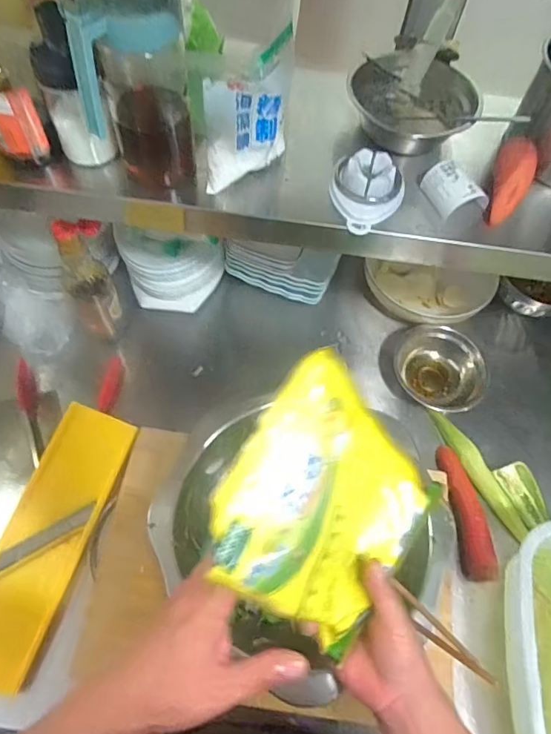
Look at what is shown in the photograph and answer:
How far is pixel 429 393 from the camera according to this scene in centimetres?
79.1

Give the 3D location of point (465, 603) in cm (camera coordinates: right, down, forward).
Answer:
(25.9, 32.4, 64.8)

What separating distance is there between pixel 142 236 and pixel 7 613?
20.93 inches

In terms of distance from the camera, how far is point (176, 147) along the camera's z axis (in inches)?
19.53

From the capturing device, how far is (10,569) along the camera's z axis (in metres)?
0.586

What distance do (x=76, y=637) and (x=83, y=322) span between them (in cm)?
42.8

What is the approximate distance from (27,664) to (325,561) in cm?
45.6

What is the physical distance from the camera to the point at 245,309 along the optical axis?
882 mm

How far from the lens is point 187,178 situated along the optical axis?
526 millimetres

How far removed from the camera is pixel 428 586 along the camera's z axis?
0.547 metres

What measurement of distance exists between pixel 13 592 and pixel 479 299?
2.702 feet

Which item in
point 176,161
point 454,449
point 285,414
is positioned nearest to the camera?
point 285,414

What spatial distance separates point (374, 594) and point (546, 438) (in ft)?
1.783

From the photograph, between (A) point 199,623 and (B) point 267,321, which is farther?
(B) point 267,321

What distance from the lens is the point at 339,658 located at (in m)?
0.395

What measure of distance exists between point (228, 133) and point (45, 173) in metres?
0.227

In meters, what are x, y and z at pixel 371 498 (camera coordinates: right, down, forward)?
(0.080, 0.109, 0.393)

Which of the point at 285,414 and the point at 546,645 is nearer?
the point at 285,414

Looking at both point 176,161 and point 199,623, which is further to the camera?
point 176,161

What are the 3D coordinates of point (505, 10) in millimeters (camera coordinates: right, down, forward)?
(297, -462, 623)

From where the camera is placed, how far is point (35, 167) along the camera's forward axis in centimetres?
53.3

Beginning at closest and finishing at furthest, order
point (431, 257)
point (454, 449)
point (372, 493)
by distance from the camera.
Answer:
point (372, 493), point (454, 449), point (431, 257)

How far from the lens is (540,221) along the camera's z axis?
629 mm
